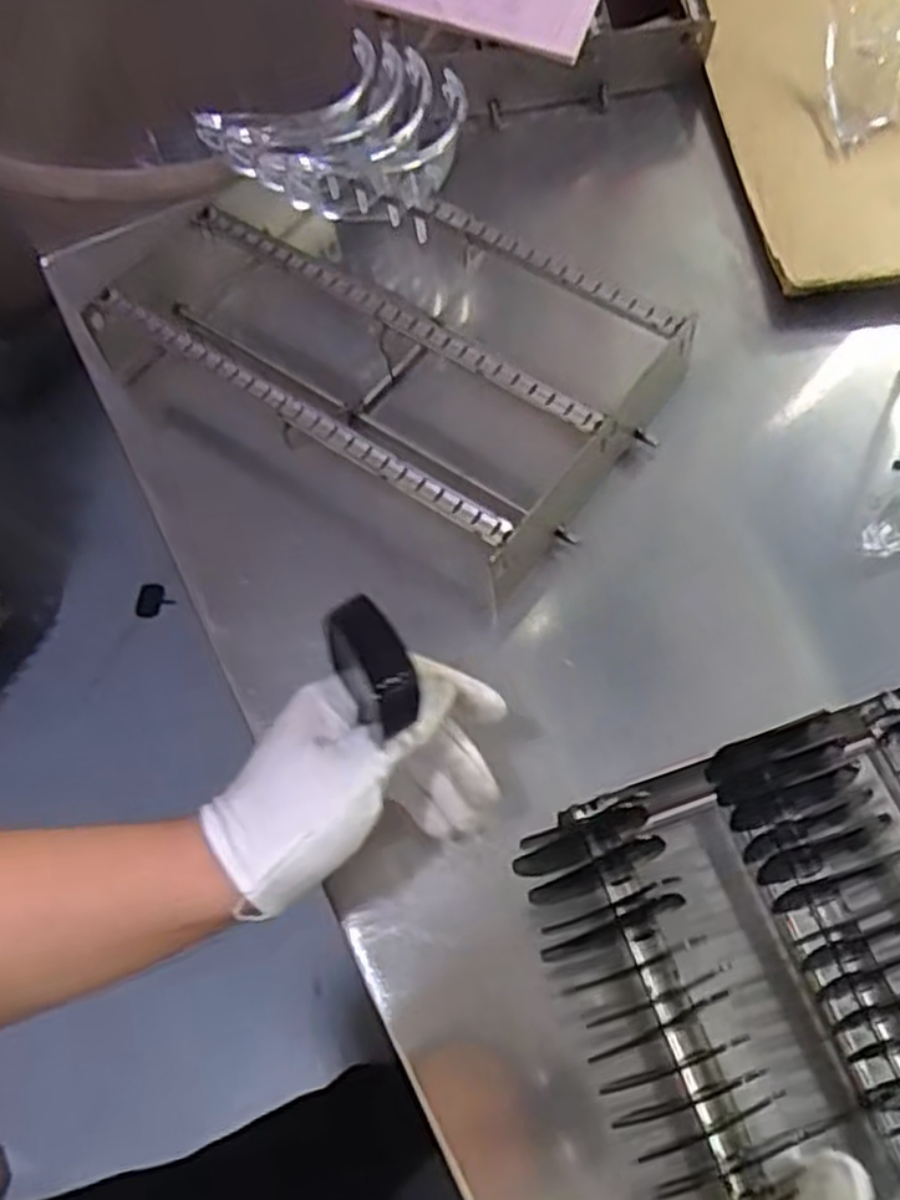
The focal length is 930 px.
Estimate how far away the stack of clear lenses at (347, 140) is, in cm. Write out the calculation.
Edge pixels: (193, 120), (467, 120)
Actual size ≈ 17.7 cm
Apparent size = 467 − 193 = 274 px
Depth = focal length × actual size / apparent size = 930 × 17.7 / 274 = 60.1 cm
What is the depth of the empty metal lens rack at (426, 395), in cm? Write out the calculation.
Edge pixels: (130, 226), (588, 499)
Actual size ≈ 33.6 cm
Apparent size = √((588 − 130)² + (499 − 226)²) = 533 px
Depth = focal length × actual size / apparent size = 930 × 33.6 / 533 = 58.6 cm
